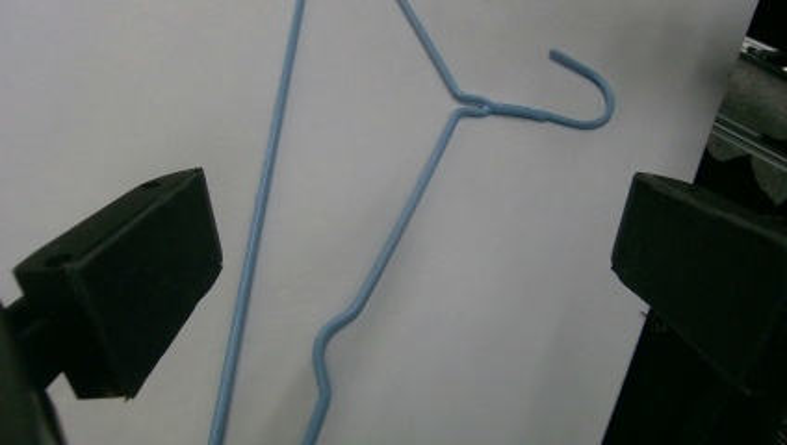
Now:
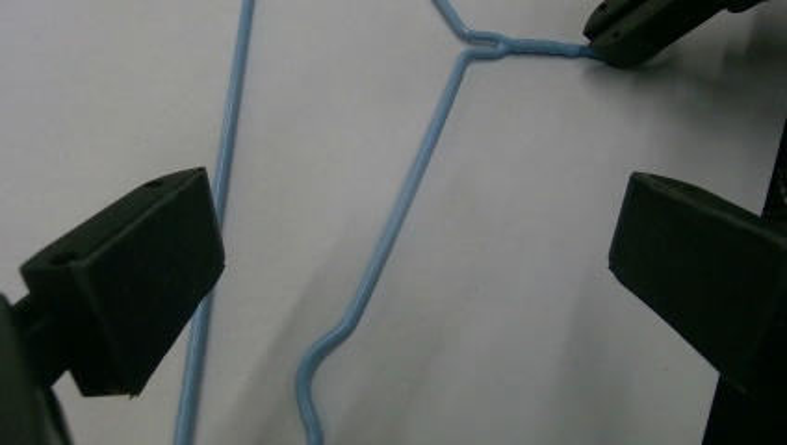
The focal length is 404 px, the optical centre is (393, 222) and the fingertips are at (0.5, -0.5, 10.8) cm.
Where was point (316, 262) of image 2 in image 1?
[335, 260]
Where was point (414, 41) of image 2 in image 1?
[418, 97]
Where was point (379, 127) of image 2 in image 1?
[388, 161]
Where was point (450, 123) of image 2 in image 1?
[443, 163]
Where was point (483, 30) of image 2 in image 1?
[472, 93]
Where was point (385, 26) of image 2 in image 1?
[395, 83]
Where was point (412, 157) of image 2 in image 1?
[413, 186]
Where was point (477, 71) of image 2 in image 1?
[466, 125]
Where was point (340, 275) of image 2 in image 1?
[353, 271]
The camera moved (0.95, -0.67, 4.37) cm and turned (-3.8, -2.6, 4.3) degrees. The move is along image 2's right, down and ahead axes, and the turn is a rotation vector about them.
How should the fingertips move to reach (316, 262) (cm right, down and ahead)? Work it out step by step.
In image 1: (335, 260)
Lens distortion: small
Corrected for the turn = (335, 260) rotated by (3.8, 2.6, -4.3) degrees = (356, 236)
Disparity in x = 356 - 316 = 40 px
Pixels from centre = 356 - 393 = -37 px
Depth = (focal length × move right - pixels from centre × move ahead) / disparity = (404 × 0.95 - (-37) × 4.37) / 40 = (383.8 - (-161.69)) / 40 = 545.49 / 40 = 13.6 cm
Right of the camera = (x - centre x) × depth / focal length = (316 - 393) × 13.6 / 404 = -2.6 cm
Down from the camera = (y - centre y) × depth / focal length = (262 - 222) × 13.6 / 404 = 1.3 cm
From the fingertips = (right, down, depth) - fingertips = (-2.6, 1.3, 13.6) - (0.5, -0.5, 10.8) = (-3.1, 1.8, 2.8) cm
Is that point where the fingertips would close? no
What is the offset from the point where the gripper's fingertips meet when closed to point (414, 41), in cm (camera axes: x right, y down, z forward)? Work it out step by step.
In image 1: (418, 97)
Lens distortion: small
Corrected for the turn = (418, 97) rotated by (3.8, 2.6, -4.3) degrees = (427, 64)
Disparity in y = 64 - 41 = 23 px
Pixels from centre = 64 - 222 = -158 px
Depth = (focal length × move down - pixels from centre × move ahead) / disparity = (404 × (-0.67) - (-158) × 4.37) / 23 = (-270.68 - (-690.46)) / 23 = 419.78 / 23 = 18.3 cm
Right of the camera = (x - centre x) × depth / focal length = (414 - 393) × 18.3 / 404 = 1.0 cm
Down from the camera = (y - centre y) × depth / focal length = (41 - 222) × 18.3 / 404 = -8.2 cm
From the fingertips = (right, down, depth) - fingertips = (1.0, -8.2, 18.3) - (0.5, -0.5, 10.8) = (0.5, -7.7, 7.5) cm
Is that point where the fingertips would close? no
